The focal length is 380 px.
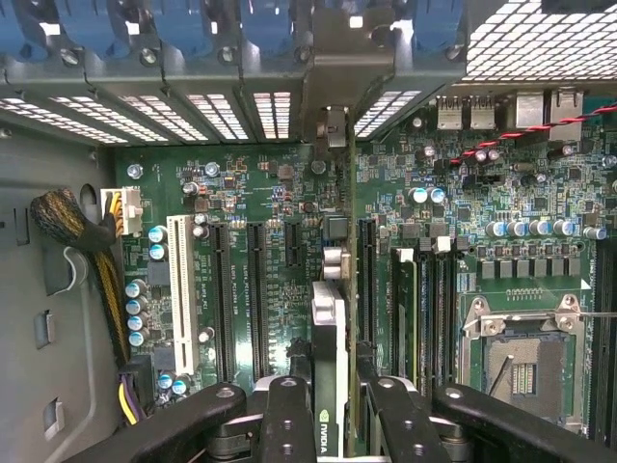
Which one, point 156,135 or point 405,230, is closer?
point 156,135

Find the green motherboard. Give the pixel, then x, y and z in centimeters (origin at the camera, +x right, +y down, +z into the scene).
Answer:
(280, 193), at (-1.5, -2.4, 21.3)

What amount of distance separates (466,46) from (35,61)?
0.115m

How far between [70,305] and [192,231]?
0.219ft

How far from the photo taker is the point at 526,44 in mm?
138

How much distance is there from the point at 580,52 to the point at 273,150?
0.143 m

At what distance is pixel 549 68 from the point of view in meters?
0.162

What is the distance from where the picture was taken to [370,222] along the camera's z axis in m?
0.211

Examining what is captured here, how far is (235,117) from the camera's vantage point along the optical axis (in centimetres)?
14.7

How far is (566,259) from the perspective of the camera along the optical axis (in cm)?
22.1

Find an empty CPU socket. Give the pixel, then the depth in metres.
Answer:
[521, 362], 0.227 metres

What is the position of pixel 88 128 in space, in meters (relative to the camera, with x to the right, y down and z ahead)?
(-0.090, -0.044, 0.155)

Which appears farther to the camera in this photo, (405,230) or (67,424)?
(405,230)

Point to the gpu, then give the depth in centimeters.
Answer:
(329, 333), 12.9 centimeters

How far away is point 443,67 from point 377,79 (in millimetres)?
19

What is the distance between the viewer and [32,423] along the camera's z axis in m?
0.146

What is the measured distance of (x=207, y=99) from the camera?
12.1 centimetres

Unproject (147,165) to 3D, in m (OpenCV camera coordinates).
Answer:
(-0.088, -0.039, 0.208)

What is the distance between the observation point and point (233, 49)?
100 mm

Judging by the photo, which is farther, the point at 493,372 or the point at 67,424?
the point at 493,372
